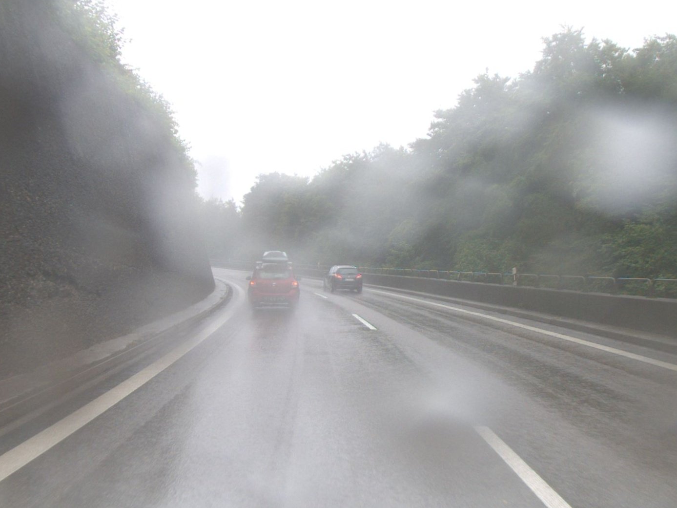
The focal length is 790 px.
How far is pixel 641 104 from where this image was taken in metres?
38.2

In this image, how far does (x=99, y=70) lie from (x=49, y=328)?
10554 mm

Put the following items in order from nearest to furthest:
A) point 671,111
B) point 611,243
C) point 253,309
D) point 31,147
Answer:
point 31,147, point 253,309, point 611,243, point 671,111

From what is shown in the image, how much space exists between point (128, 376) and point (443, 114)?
231 ft

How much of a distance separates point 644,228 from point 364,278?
1740 cm

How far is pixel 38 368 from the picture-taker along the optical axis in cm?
1026

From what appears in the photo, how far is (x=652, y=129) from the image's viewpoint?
129ft

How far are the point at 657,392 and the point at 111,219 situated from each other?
38.5 feet

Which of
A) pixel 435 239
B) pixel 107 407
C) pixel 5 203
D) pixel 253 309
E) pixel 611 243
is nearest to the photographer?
pixel 107 407

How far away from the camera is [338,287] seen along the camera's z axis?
43.3m

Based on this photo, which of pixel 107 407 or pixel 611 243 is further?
pixel 611 243

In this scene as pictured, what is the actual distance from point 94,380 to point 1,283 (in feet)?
5.56

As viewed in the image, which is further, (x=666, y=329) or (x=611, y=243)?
(x=611, y=243)

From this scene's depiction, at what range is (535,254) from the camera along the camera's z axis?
4983cm

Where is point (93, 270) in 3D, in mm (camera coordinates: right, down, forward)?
(-4520, 298, 14530)

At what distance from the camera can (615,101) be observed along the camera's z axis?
146ft

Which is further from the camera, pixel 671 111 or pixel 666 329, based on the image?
pixel 671 111

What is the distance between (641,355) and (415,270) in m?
51.0

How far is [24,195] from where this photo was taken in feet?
38.4

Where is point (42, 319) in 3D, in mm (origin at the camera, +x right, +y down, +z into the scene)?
(-4139, 869, 10991)

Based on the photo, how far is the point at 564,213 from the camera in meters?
48.1

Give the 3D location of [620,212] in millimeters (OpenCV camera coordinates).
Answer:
(12976, -1809, 36456)

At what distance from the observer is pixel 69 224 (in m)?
13.9
